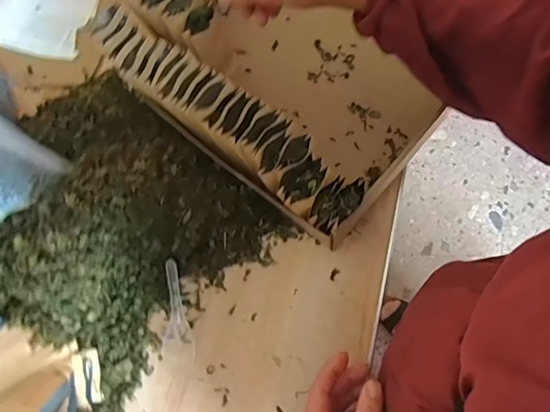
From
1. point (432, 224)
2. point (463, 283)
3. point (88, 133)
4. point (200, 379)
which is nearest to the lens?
point (463, 283)

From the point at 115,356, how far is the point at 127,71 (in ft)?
0.94

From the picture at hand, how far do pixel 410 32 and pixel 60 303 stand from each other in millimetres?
397

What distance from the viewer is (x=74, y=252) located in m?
0.43

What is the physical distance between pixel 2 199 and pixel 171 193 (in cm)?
16.6

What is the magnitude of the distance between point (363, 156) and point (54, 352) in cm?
36.6

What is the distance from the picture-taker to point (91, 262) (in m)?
0.43

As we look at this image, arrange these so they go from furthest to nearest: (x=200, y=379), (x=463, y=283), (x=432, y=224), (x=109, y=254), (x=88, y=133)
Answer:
(x=432, y=224) > (x=88, y=133) > (x=200, y=379) > (x=109, y=254) > (x=463, y=283)

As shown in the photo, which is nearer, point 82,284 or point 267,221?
point 82,284

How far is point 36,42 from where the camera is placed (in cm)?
59.0

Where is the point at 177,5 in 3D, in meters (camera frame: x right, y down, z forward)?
(-0.099, -0.207, 0.482)

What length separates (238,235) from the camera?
49.6 cm

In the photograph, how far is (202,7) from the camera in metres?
0.47

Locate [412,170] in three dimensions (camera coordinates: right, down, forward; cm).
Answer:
(37.9, -9.9, 125.2)

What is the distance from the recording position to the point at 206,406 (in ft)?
1.55

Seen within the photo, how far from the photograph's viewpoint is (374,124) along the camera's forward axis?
1.717ft

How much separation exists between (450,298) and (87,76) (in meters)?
0.49

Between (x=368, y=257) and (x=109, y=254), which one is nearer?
(x=109, y=254)

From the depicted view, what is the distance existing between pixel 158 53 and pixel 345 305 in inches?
12.59

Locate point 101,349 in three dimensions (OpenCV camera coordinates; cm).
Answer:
(-17.4, 14.4, 48.1)

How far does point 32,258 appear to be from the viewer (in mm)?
448

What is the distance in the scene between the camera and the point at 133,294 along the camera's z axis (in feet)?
1.62
